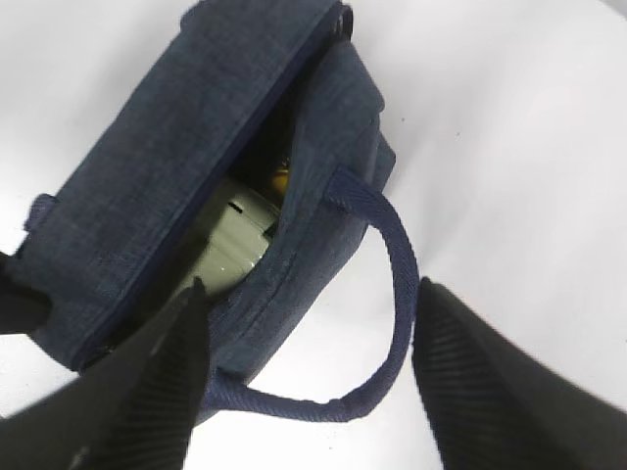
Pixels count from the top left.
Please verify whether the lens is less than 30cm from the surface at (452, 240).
no
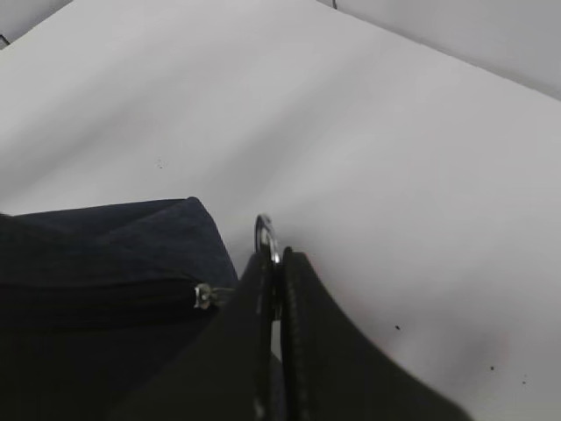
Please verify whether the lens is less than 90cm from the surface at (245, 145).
yes
